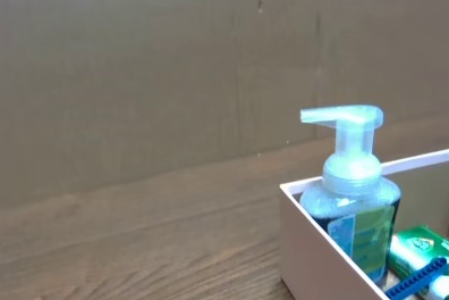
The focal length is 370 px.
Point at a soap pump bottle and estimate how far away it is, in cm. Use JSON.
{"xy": [350, 201], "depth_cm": 27.8}
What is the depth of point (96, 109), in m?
0.562
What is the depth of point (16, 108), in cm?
53.3
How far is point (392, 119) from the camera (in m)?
0.702
